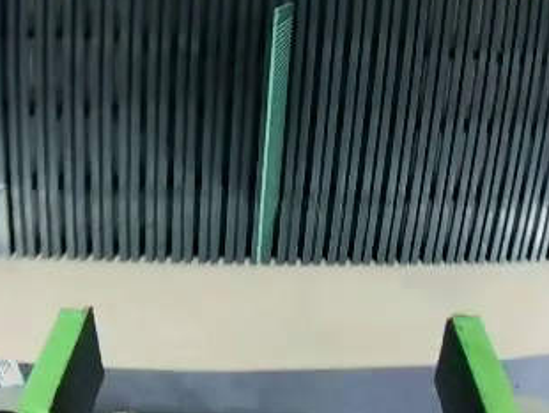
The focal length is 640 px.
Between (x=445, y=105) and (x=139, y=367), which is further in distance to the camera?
(x=139, y=367)

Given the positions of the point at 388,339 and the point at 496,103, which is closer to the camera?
the point at 496,103

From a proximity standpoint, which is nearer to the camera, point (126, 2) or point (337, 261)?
point (126, 2)

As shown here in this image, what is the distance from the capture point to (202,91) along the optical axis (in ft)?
1.135

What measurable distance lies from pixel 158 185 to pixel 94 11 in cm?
10.4

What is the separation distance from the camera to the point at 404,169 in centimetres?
37.3

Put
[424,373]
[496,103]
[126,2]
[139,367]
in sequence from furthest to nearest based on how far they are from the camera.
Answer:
[424,373] → [139,367] → [496,103] → [126,2]

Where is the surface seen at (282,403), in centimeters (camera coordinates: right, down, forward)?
(2.2, 51.1, 159.4)

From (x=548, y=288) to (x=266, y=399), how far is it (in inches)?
48.75

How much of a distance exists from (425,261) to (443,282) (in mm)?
42

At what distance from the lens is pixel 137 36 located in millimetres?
325

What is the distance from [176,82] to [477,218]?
0.205 metres

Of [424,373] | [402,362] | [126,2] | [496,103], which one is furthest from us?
[424,373]

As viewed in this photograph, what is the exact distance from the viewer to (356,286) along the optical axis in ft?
1.385

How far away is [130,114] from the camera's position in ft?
1.120

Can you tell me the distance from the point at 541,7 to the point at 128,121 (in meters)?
0.253

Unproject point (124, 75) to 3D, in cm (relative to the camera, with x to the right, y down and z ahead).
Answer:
(-8.1, -7.0, 33.2)

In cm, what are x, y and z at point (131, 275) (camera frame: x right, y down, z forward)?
(-9.1, 4.5, 39.9)

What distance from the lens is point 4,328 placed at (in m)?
0.404

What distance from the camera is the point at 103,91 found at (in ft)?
1.101

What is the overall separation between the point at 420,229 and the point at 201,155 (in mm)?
144

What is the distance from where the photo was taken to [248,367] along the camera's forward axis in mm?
438

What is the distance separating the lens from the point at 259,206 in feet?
1.218
